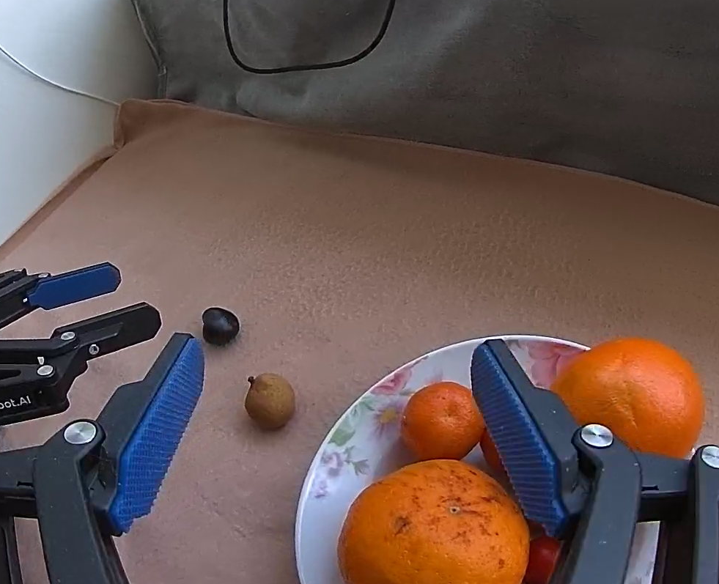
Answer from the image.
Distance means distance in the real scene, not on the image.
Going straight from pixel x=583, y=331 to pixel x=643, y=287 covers 0.055 m.
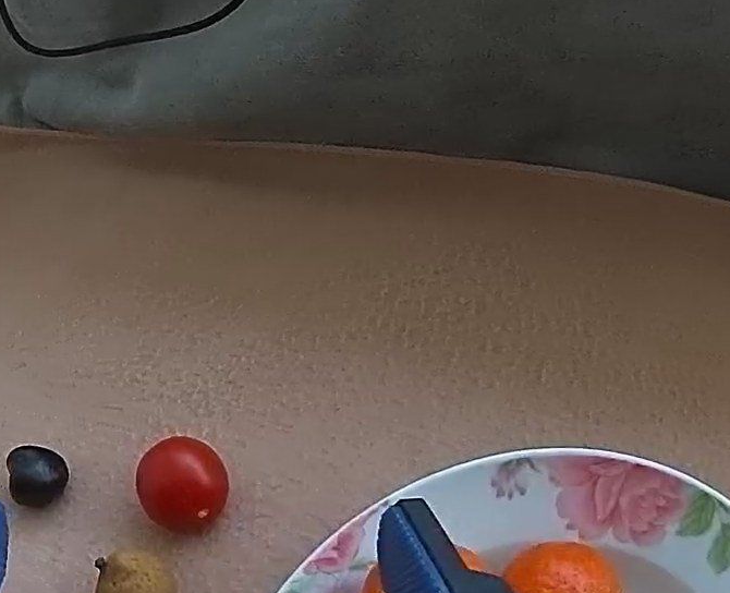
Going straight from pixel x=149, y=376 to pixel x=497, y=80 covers 0.195 m.
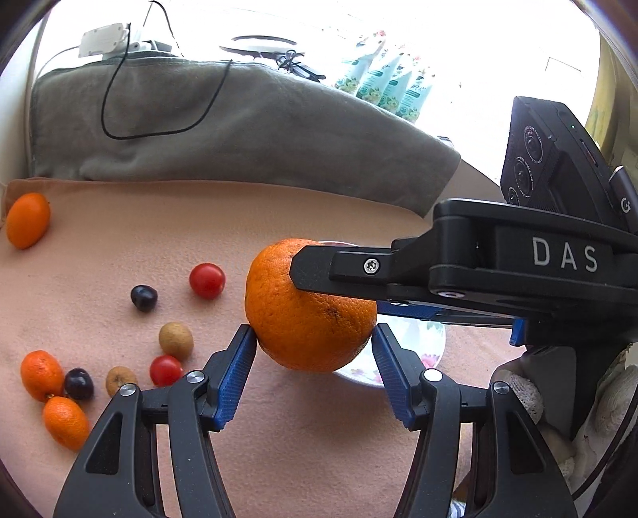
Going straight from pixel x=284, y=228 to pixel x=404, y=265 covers 0.273 m.
